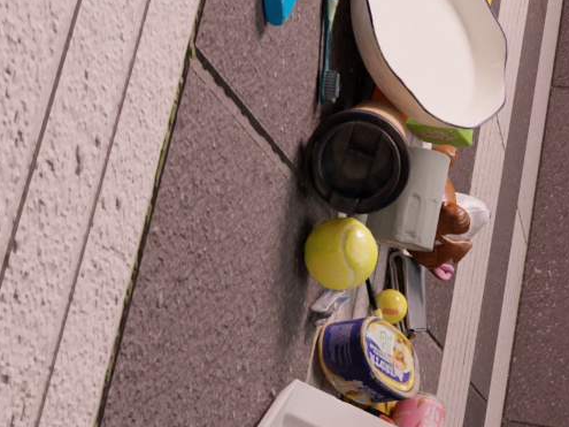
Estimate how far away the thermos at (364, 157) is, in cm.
94.9
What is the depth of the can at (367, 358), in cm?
106.3
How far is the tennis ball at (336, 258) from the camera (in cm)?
93.7
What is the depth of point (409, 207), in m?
1.076
